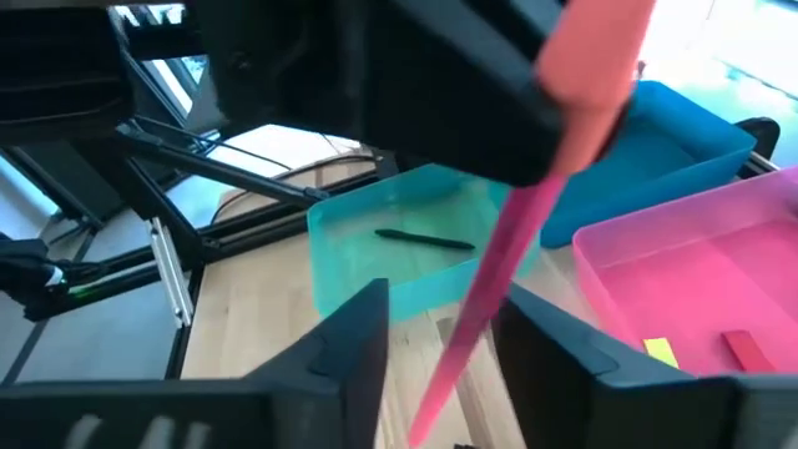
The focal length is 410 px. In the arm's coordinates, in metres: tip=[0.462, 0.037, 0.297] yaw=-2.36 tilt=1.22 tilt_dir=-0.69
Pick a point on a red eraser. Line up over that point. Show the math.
Red eraser: at (738, 347)
Spot straight below the gripper: (446, 294)
Gap right in the image ≈ 0.214 m
Gap up in the image ≈ 0.126 m, ignoring height (the point only appears below the landing spot because of the viewpoint)
Image right, in the arm's axes = (cos(yaw), sin(yaw)) = (cos(-2.36), sin(-2.36)) = (-0.710, -0.704)
Image up, in the arm's axes = (-sin(yaw), cos(yaw)) = (0.704, -0.710)
Move = gap right × image right + gap up × image up = 0.214 × (-0.710, -0.704) + 0.126 × (0.704, -0.710) = (-0.063, -0.240) m
Goal = tip + move = (0.462, 0.037) + (-0.063, -0.240) = (0.399, -0.203) m
Length of the move = √((-0.063)² + (-0.240)²) = 0.248 m
Lined up before moving (within 0.02 m)? 0.248 ≥ 0.02, so no
